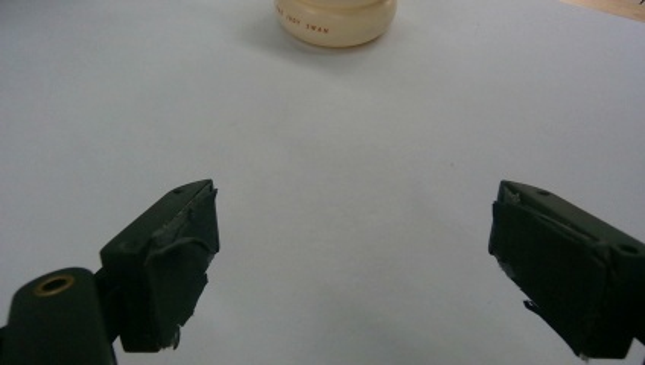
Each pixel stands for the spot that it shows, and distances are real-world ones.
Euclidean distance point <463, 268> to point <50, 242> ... 8.5 inches.
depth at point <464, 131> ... 8.7 inches.
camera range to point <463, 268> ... 6.7 inches.
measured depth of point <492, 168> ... 8.1 inches.
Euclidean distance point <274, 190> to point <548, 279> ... 5.7 inches.
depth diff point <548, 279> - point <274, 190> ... -4.7 inches.
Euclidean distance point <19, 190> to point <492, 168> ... 11.1 inches.
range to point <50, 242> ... 6.8 inches.
